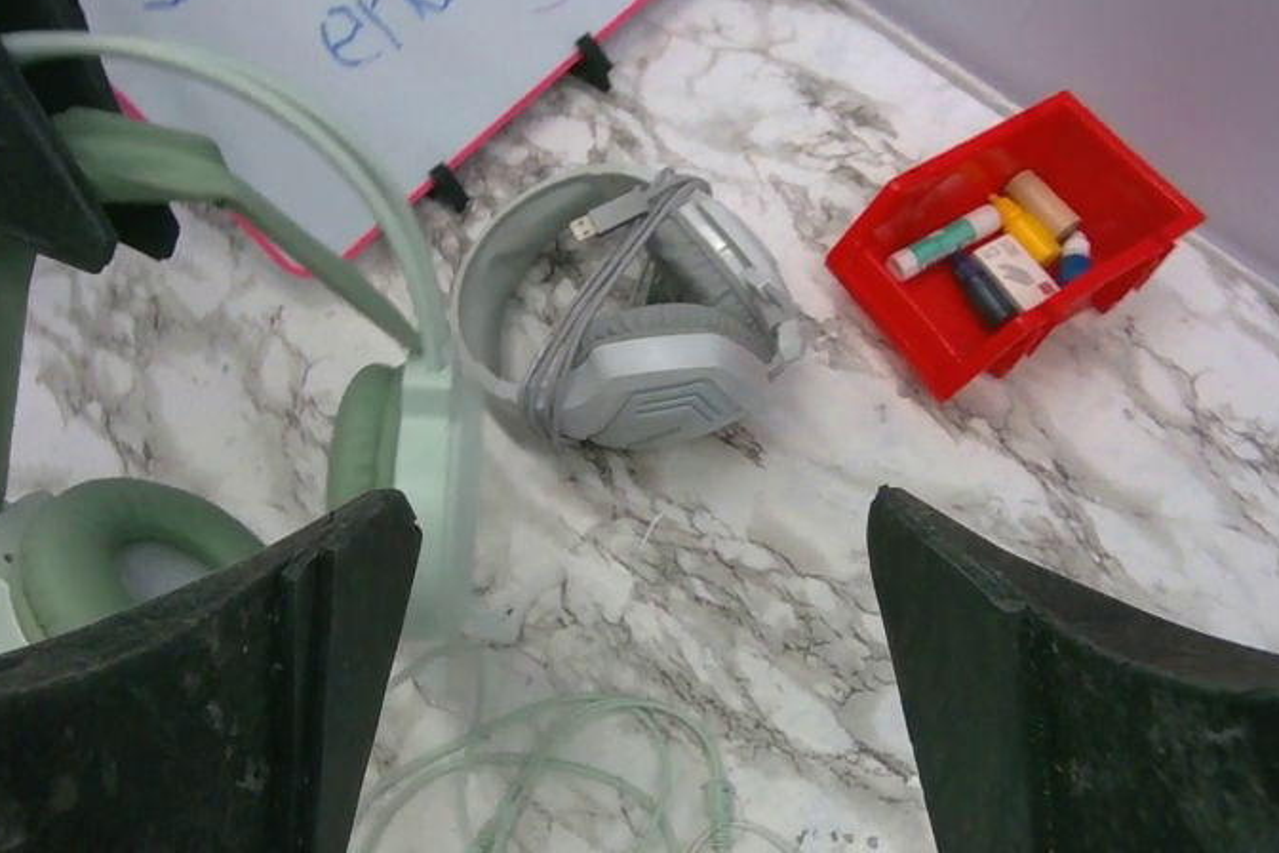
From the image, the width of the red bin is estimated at one hundred twenty-three millimetres.
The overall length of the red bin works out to one hundred eighty-six millimetres.
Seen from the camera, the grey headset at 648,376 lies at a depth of four hundred twenty-four millimetres.
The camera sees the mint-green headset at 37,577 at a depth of two hundred twelve millimetres.
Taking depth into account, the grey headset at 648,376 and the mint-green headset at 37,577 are two hundred sixty-eight millimetres apart.
